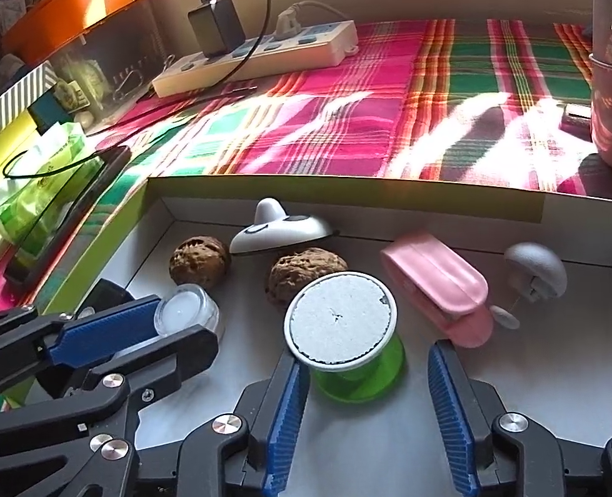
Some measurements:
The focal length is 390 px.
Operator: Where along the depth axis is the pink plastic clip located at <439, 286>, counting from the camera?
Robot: 11.5 centimeters.
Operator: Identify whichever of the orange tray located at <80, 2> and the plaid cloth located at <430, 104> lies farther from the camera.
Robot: The orange tray.
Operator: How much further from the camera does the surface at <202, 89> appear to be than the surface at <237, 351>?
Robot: 25.2 centimeters.
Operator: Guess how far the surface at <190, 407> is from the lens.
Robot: 14.2 centimeters.
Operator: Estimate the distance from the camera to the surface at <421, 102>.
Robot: 24.2 centimeters.
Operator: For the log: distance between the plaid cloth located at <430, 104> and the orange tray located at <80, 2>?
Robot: 47.2 centimeters.
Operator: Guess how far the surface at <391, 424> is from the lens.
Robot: 11.4 centimeters.
